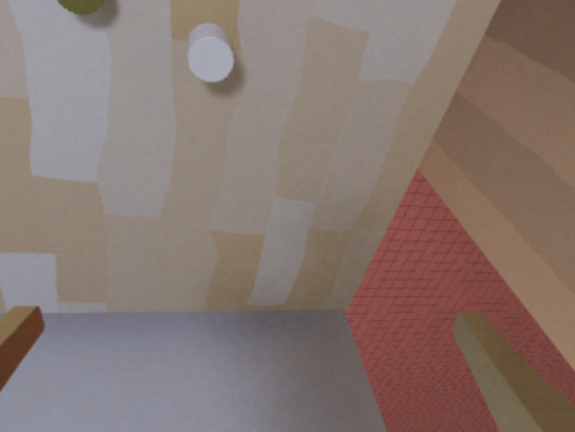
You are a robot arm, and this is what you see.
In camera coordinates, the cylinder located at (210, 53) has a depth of 22.3 cm.
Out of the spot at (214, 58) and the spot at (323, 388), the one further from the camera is the spot at (323, 388).
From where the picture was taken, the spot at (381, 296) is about 185.4 cm away.
